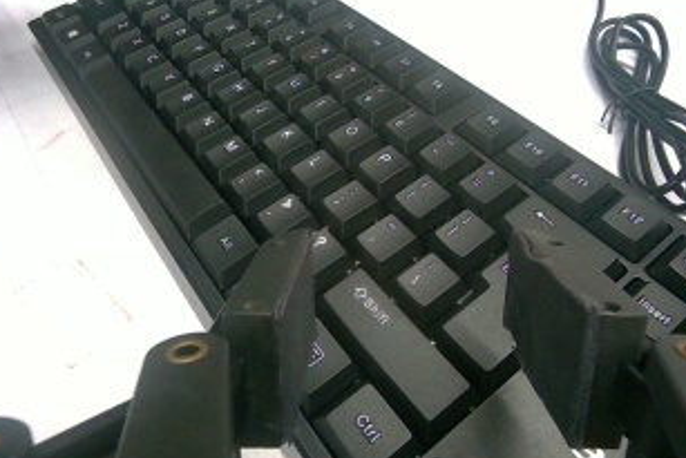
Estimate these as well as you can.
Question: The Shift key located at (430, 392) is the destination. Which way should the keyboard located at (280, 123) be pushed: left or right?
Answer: Right.

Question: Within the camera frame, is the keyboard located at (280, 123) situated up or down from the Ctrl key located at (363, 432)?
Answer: Up.

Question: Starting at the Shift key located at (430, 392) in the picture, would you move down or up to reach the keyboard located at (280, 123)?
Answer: Up.

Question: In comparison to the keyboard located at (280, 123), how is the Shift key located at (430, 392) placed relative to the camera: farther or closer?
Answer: Closer.

